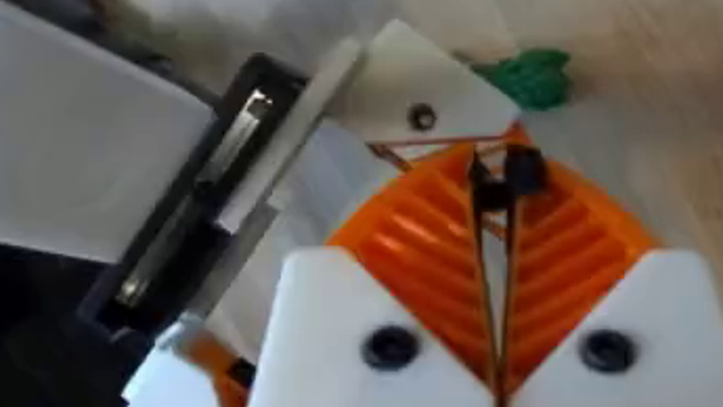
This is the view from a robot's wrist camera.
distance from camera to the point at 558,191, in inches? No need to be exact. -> 7
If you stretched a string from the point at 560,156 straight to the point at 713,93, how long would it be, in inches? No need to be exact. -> 4
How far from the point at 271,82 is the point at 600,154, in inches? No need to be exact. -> 9
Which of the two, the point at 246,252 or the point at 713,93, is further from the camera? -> point at 713,93
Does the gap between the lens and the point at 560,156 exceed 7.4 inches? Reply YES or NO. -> YES
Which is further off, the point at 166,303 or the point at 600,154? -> point at 600,154
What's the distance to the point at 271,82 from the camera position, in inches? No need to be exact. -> 10
